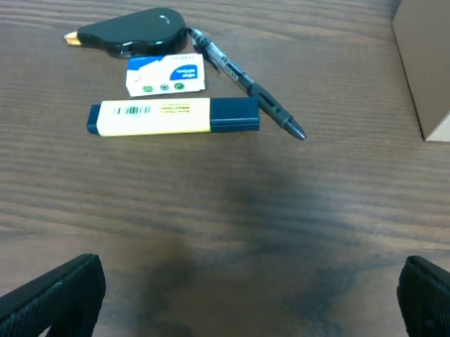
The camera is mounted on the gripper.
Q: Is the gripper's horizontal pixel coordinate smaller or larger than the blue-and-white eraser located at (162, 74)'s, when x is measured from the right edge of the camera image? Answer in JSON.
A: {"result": "smaller"}
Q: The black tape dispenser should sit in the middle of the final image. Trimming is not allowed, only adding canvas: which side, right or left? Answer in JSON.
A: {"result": "left"}
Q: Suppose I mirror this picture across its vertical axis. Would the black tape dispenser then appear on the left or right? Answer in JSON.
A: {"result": "right"}
